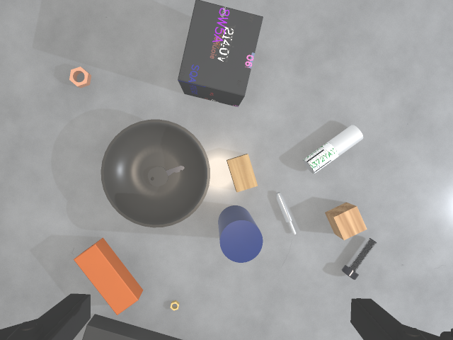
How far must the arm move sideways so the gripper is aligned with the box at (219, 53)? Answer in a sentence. For the fingers to line up with the box at (219, 53), the hand should shift 0.3cm to the left.
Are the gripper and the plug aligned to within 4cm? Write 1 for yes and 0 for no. 0
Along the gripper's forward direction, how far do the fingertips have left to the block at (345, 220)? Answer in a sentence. Counting only the direction the gripper points, the block at (345, 220) is ahead of the jaw tips by 23.8cm.
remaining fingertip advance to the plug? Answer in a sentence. The axial distance from the jaws to the plug is 25.6cm.
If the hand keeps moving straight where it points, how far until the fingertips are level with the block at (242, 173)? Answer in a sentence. The along-axis distance from the fingertips to the block at (242, 173) works out to 24.3cm.
